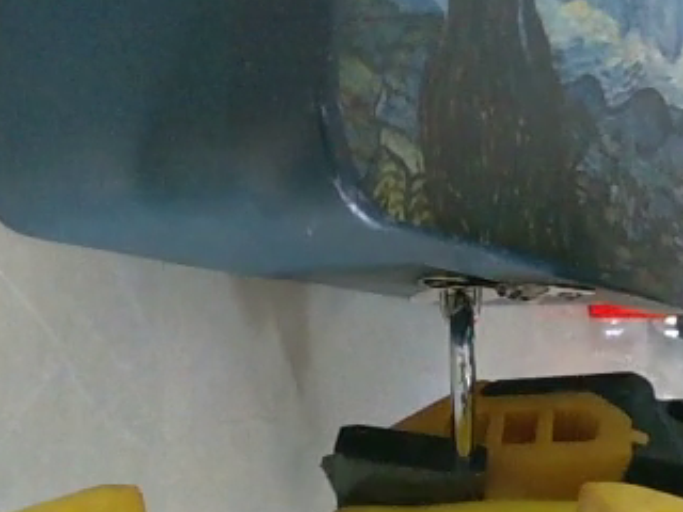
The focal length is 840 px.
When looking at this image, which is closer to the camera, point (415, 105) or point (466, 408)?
point (415, 105)

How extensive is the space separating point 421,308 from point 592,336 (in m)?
0.14

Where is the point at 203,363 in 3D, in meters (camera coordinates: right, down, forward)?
(-0.029, 0.022, 0.178)

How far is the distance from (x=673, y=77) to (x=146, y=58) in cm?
13.7

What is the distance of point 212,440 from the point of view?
18.0cm

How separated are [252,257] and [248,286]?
46mm

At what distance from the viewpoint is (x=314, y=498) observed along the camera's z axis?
0.21 m

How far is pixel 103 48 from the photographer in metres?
0.12

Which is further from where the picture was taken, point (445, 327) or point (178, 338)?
point (445, 327)

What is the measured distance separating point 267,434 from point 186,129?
10.5 centimetres

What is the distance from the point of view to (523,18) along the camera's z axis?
0.13 m

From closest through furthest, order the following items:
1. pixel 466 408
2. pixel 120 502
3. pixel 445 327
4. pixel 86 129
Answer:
pixel 120 502 < pixel 86 129 < pixel 466 408 < pixel 445 327

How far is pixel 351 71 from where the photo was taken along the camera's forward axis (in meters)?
0.10

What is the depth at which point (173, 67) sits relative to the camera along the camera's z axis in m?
0.11

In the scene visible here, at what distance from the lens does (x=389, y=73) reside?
101 millimetres

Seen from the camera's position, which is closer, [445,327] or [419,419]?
[419,419]

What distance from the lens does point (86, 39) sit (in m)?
0.12

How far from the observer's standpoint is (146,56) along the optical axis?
112 millimetres

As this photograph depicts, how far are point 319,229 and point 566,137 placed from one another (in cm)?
5.9

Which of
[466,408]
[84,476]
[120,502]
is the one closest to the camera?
[120,502]

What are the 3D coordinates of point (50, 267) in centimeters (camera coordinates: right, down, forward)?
(-5.1, 0.2, 14.9)

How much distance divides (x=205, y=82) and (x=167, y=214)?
19 millimetres

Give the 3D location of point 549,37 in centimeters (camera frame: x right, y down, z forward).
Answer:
(3.5, -3.7, 14.0)
